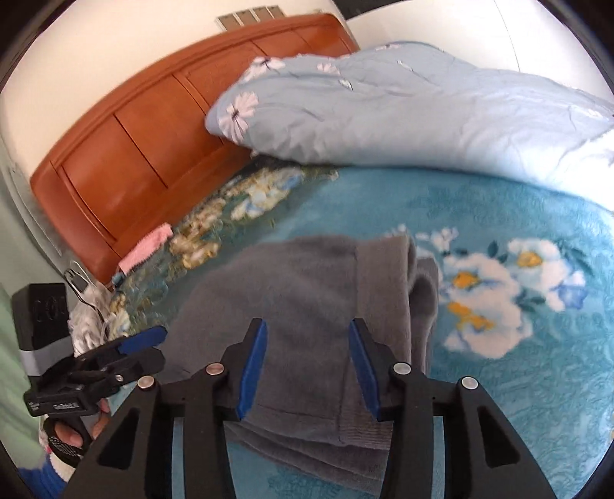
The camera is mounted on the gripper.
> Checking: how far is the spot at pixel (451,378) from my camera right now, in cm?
about 13.2 centimetres
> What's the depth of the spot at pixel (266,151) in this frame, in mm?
about 560 millimetres
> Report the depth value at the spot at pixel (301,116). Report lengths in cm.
about 50.9 centimetres
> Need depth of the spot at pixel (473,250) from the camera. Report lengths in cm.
about 19.2 centimetres
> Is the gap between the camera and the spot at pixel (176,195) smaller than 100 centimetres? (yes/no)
yes
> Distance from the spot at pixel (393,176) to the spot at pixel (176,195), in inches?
about 28.2 inches
